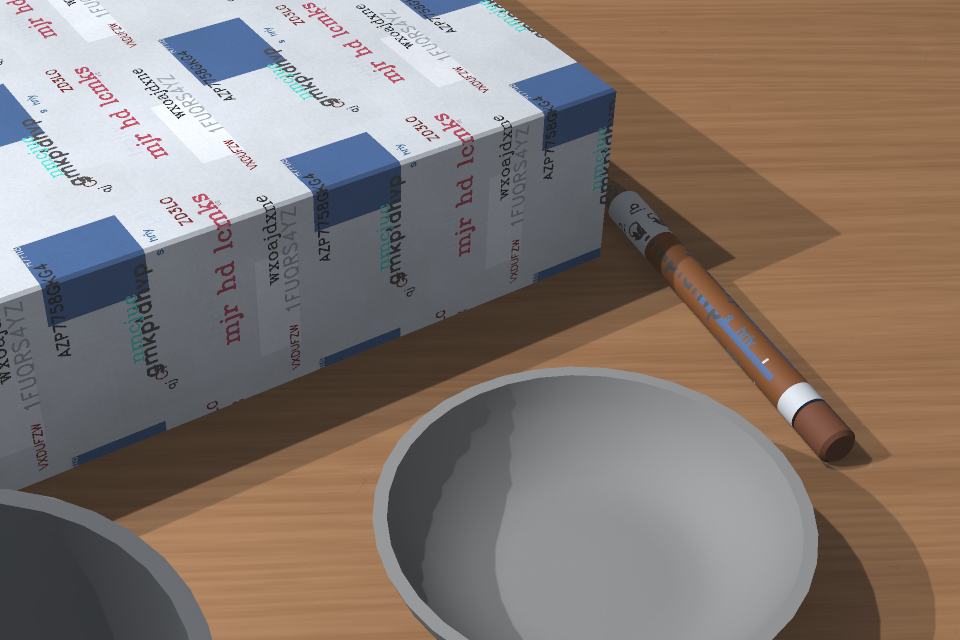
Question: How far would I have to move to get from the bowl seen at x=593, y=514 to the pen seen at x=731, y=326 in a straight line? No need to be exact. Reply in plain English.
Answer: I'd say 73 mm.

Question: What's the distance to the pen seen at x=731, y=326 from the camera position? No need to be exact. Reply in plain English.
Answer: The depth is 413 mm.

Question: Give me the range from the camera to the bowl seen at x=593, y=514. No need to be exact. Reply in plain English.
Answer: The camera is 368 mm from the bowl seen at x=593, y=514.

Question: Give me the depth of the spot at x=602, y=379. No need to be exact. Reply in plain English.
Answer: It's roughly 375 mm from the lens.

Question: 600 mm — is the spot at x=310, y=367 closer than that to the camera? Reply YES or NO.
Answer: YES

